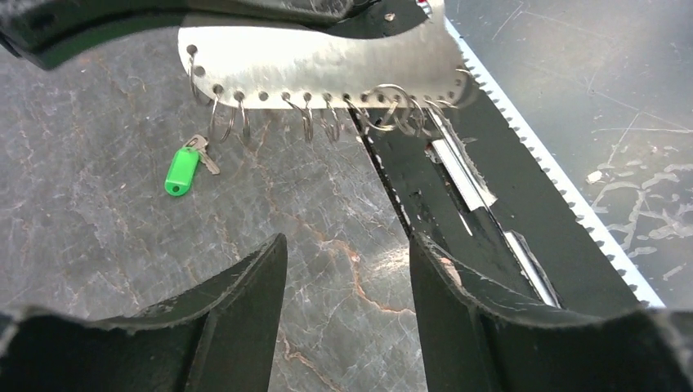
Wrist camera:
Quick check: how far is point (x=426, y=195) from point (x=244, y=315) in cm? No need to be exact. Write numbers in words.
twenty-one centimetres

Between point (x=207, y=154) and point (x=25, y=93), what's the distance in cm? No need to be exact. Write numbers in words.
twenty-seven centimetres

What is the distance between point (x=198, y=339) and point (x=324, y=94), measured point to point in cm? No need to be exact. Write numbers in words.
twelve centimetres

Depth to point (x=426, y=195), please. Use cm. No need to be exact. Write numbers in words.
twenty-eight centimetres

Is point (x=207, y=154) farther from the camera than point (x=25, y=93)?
no

